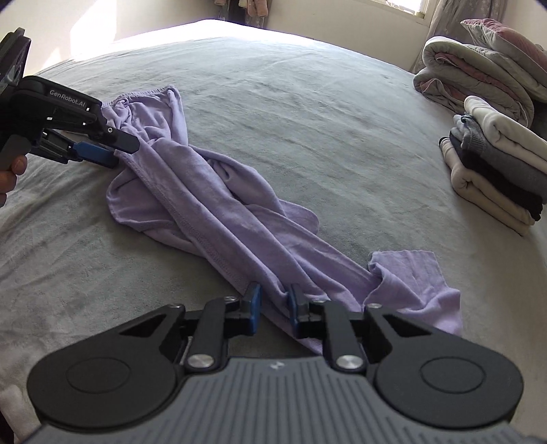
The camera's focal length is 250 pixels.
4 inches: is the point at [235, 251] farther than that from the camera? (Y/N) Y
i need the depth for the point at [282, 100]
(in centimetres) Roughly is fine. 41 centimetres
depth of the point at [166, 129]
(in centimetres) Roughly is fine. 27 centimetres
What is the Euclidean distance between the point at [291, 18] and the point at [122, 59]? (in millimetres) 2095 millimetres
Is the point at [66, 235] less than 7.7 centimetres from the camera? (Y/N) N
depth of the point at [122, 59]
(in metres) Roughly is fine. 0.59 metres
